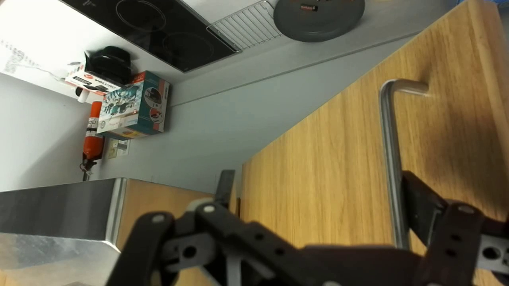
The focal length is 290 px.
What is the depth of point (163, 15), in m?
0.91
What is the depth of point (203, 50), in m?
1.07
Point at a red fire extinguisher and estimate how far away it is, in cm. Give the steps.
Pixel: (92, 145)
Edge pixels: (88, 174), (100, 101)
Span in the image = sqrt((100 - 88)**2 + (174 - 101)**2) = 74 px
Physical span ~ 38.8 cm
Depth = focal length * physical span / span in the image = 290 * 38.8 / 74 = 152.1 cm
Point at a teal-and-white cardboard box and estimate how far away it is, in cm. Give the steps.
Pixel: (133, 108)
Edge pixels: (128, 139), (140, 73)
Span in the image = sqrt((140 - 128)**2 + (139 - 73)**2) = 67 px
Physical span ~ 29.2 cm
Depth = focal length * physical span / span in the image = 290 * 29.2 / 67 = 126.4 cm
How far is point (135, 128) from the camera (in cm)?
119.8
